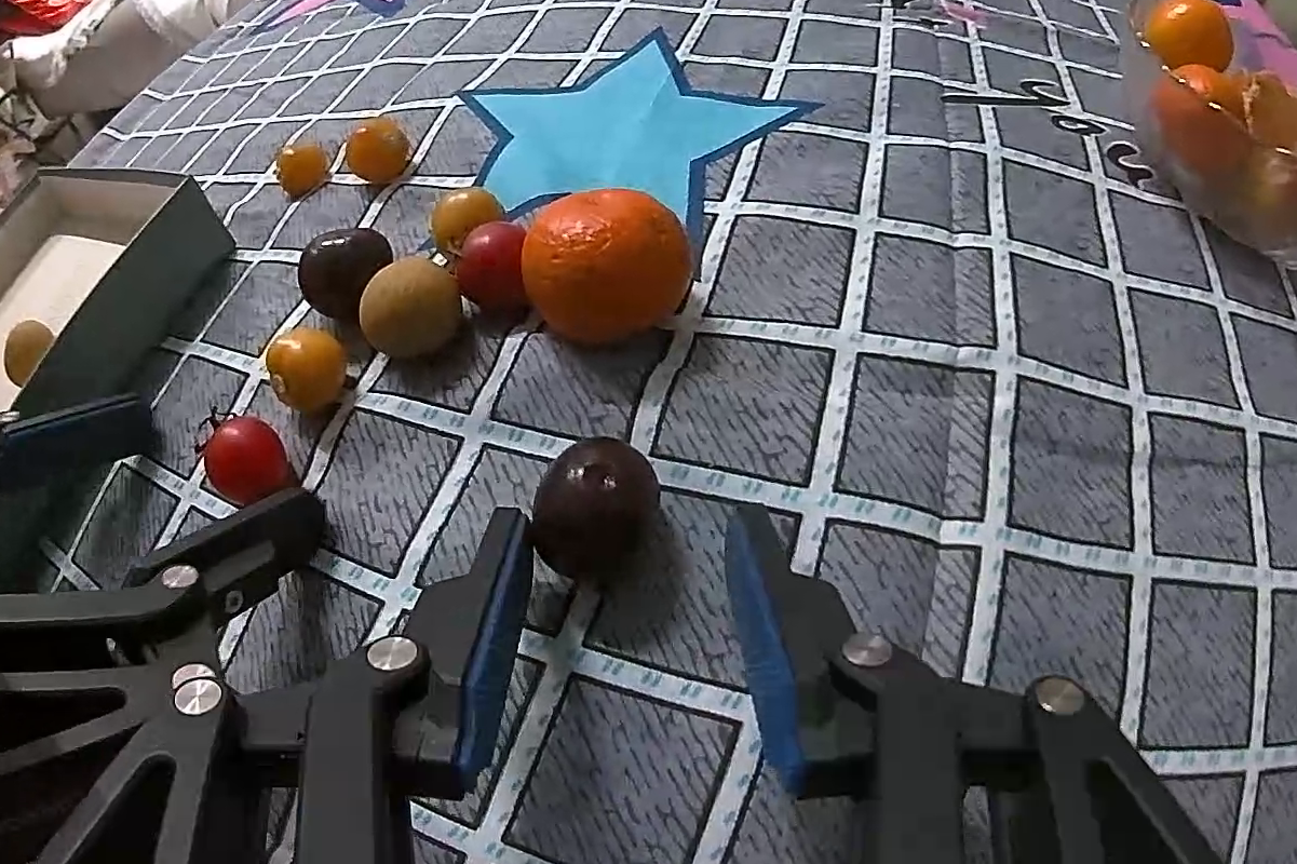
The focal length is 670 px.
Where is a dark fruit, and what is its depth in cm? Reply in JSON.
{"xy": [594, 504], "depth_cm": 11.7}
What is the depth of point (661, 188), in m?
0.194
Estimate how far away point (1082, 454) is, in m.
0.123
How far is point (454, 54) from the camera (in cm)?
27.7
